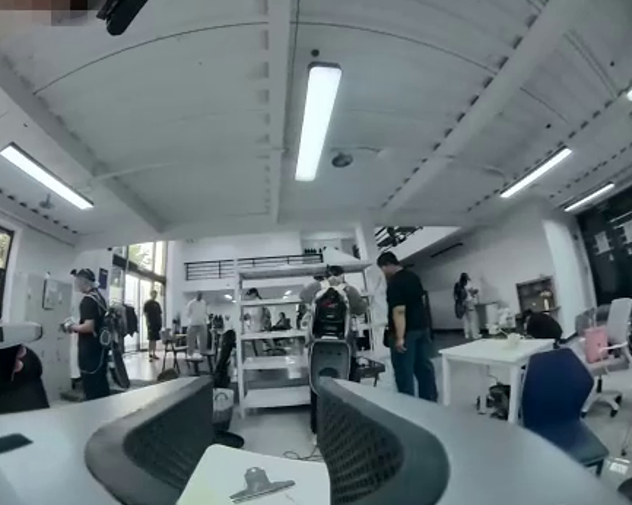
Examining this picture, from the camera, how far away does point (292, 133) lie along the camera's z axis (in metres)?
2.00

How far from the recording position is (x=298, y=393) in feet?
8.84

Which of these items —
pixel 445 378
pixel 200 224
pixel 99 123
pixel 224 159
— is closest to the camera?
pixel 99 123

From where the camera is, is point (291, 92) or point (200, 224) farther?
point (200, 224)

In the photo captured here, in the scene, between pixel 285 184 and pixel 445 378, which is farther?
pixel 285 184

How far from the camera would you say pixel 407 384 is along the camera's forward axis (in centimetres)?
224.8

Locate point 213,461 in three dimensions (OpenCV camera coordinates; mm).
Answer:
(-270, 626, 441)

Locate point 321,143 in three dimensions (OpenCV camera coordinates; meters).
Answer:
(0.069, -0.857, 1.703)

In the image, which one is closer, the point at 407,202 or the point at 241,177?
the point at 241,177

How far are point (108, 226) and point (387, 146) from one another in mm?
4260

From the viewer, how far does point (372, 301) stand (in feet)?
10.40

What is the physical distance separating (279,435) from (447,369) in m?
1.70

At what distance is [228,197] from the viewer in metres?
2.81

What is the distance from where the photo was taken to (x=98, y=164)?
1.53 meters

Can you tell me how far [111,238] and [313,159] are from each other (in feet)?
11.81

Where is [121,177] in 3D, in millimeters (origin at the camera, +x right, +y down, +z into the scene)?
(-2115, -927, 1842)

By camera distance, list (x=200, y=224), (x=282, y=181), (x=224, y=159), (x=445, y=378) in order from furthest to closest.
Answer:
(x=200, y=224)
(x=282, y=181)
(x=224, y=159)
(x=445, y=378)

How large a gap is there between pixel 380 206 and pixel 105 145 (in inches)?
150.54

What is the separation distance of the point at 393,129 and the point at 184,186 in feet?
7.90

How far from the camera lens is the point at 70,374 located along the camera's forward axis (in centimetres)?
175.9

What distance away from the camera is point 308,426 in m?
1.96

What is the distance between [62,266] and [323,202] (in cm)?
459.3

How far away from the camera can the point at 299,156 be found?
1826mm
